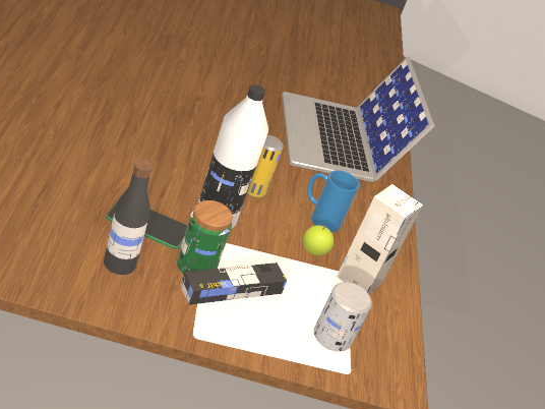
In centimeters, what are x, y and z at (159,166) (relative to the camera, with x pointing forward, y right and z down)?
(174.6, -24.3, -8.2)

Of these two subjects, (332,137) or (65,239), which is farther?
(332,137)

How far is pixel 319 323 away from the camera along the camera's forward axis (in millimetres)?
1468

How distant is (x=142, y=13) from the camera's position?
2.26m

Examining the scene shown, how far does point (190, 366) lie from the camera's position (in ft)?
8.17

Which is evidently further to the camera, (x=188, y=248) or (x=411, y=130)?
(x=411, y=130)

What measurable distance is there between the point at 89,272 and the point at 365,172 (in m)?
0.76

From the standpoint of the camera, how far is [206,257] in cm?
147.2

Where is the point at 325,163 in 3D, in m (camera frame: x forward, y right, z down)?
(1.919, 0.125, -0.096)

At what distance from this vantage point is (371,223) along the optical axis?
1535 millimetres

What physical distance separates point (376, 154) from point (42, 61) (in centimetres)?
83.0

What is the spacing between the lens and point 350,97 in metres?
2.23

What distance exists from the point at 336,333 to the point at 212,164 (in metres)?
0.40

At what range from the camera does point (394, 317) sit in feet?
5.22

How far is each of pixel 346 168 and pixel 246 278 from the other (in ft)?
1.74

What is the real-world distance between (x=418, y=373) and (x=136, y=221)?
58.0 cm

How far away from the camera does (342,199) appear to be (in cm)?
168.7

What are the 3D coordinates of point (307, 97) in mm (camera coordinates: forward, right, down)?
(2135, 91, -280)

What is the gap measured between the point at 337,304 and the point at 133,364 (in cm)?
118.5

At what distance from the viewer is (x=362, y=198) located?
1872mm
